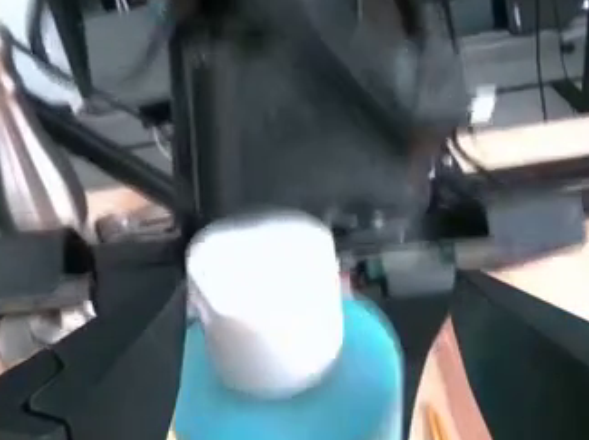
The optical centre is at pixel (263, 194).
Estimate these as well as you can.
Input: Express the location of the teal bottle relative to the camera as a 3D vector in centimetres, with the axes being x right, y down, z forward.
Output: (0.3, 4.0, 10.5)
